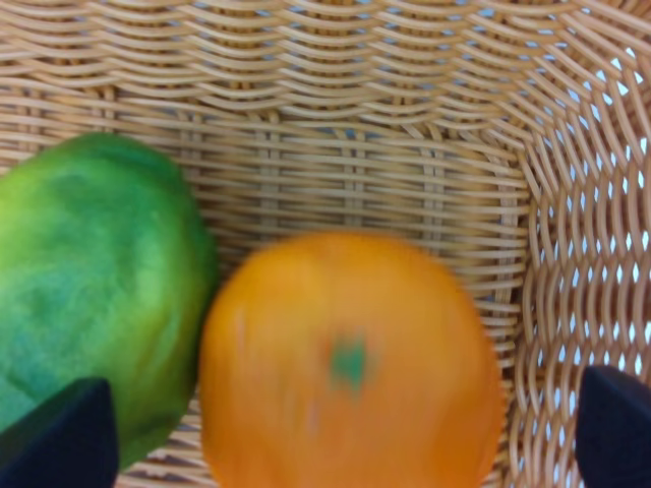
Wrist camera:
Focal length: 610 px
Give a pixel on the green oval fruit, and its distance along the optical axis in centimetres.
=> (93, 276), 12.5 centimeters
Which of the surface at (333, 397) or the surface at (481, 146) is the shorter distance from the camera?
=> surface at (333, 397)
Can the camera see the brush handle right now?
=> no
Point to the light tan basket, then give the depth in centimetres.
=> (356, 92), 18.4 centimeters
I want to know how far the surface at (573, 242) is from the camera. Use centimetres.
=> 18.0
